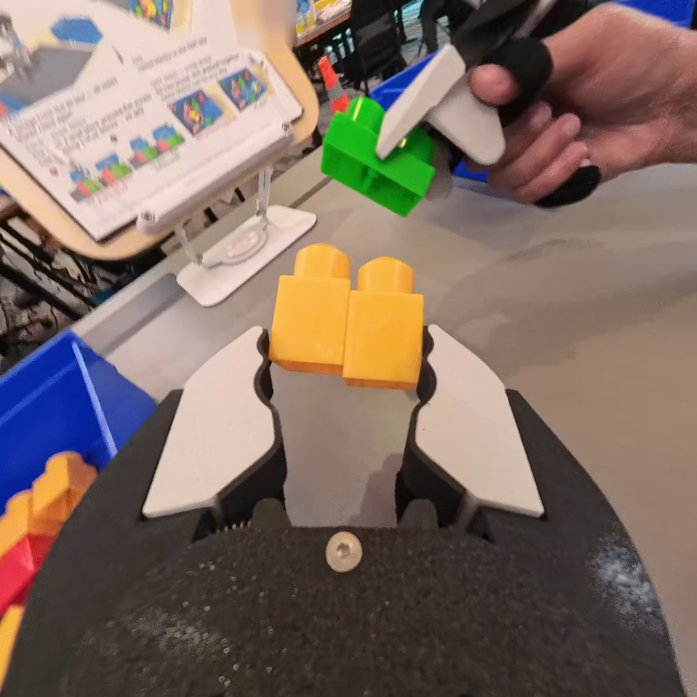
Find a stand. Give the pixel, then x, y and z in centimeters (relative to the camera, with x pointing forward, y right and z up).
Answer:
(211, 182), at (31.7, -14.9, 18.0)

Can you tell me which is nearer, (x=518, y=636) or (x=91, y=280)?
(x=518, y=636)

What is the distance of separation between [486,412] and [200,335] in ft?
1.255

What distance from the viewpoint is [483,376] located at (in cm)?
9.4

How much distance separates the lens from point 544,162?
0.613 ft

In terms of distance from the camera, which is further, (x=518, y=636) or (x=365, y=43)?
(x=365, y=43)

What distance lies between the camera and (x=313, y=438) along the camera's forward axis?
0.789ft

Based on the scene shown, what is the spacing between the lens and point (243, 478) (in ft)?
0.211

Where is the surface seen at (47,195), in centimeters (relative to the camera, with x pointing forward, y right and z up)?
(27.9, -28.7, 14.6)

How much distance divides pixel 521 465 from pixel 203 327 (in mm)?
404

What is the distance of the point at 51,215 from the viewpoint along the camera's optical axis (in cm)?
28.1

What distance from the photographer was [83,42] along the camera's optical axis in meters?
0.280

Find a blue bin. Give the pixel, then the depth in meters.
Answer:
(56, 399), 0.281 meters

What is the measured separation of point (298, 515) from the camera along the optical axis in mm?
208

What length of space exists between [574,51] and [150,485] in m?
0.258

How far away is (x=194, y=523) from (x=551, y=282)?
30.3cm

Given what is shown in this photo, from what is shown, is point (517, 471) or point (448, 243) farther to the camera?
point (448, 243)

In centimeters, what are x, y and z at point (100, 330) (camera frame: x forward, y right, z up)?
(48.4, -41.0, 3.0)

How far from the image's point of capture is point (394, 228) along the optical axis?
1.266 ft
